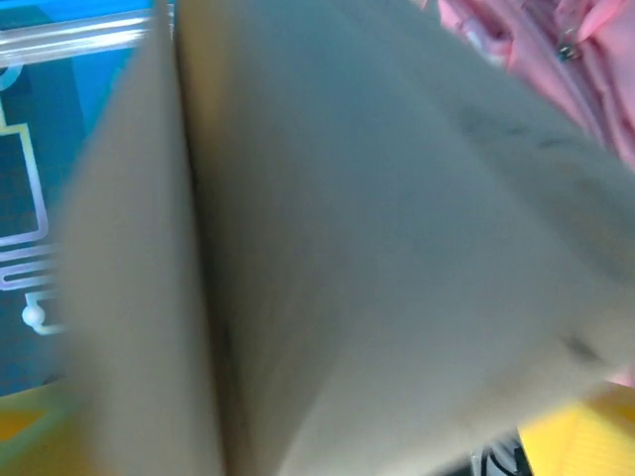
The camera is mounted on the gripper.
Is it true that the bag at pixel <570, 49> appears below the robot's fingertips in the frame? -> no
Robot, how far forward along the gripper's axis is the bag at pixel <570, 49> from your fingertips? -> about 0.176 m
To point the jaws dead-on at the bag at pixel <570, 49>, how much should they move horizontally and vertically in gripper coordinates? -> 0.140 m to the right and 0.074 m up
